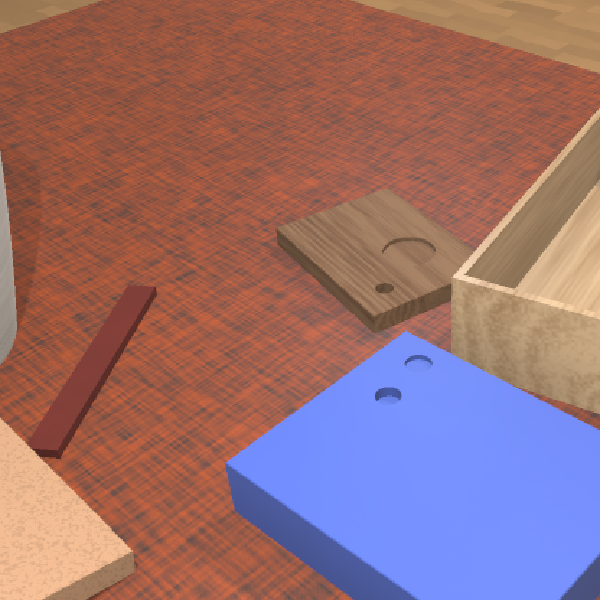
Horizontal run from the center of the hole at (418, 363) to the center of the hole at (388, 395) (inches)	1.1 inches
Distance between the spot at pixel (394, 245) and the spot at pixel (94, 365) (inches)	8.0 inches
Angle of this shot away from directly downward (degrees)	54 deg
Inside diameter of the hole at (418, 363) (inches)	0.6 inches
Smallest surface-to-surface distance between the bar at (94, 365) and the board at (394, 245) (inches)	3.5 inches
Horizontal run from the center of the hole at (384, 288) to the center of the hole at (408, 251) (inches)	1.7 inches
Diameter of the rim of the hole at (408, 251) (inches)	1.4 inches
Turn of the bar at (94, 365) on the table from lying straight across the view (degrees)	77 deg
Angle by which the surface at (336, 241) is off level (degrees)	0 deg
